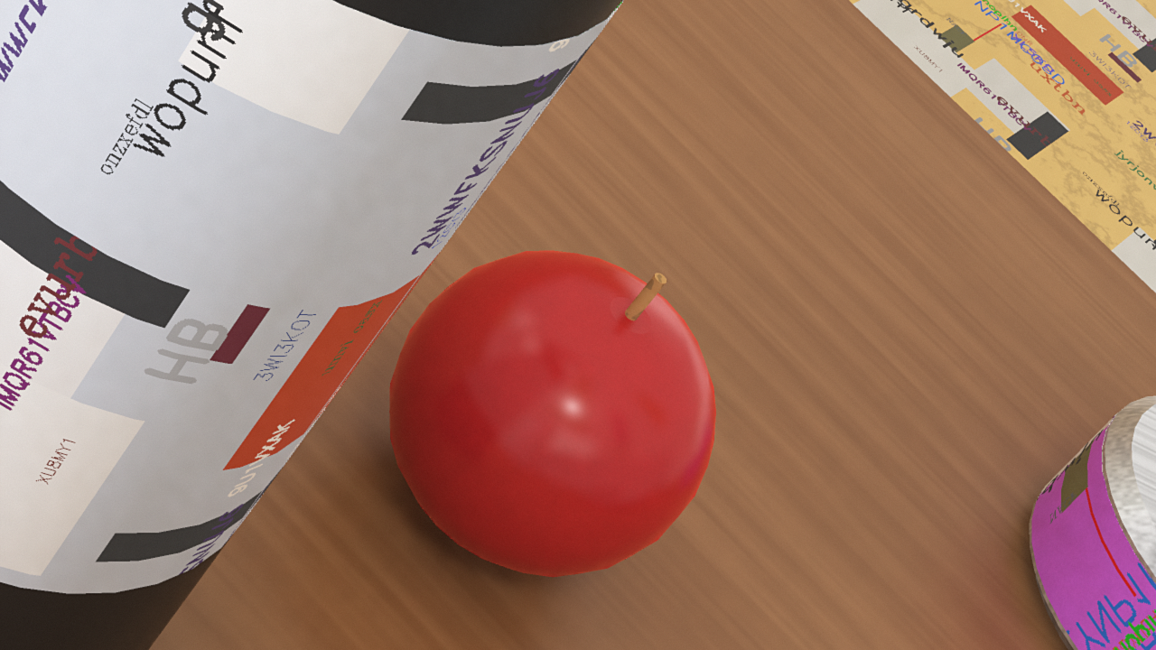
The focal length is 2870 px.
The spot at (108, 427) sits 392 mm from the camera.
The depth gap between the spot at (55, 644) and the farther spot at (543, 198) is 194 mm.
Of the spot at (479, 214) and the spot at (83, 157), the one in front from the camera's view is the spot at (83, 157).
Seen from the camera, the spot at (356, 16) lies at a depth of 346 mm.
The camera sees the spot at (377, 506) at a depth of 527 mm.
The vector from the spot at (83, 157) to the spot at (479, 214) has a length of 245 mm.
As the crow flies, the spot at (377, 506) to the spot at (108, 427) is 139 mm.
